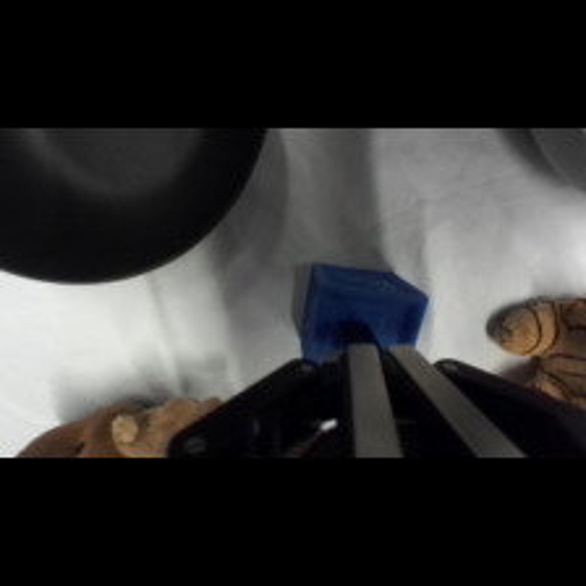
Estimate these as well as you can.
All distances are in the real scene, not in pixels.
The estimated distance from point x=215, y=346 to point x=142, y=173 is 11.6cm.
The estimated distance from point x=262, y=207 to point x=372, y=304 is 8.9cm.
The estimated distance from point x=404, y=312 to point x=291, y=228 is 8.4cm.
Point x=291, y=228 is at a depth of 19.7cm.
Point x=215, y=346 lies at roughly 21.7cm from the camera.
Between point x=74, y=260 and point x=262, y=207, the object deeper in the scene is point x=262, y=207.
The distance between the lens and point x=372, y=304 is 15.8cm.
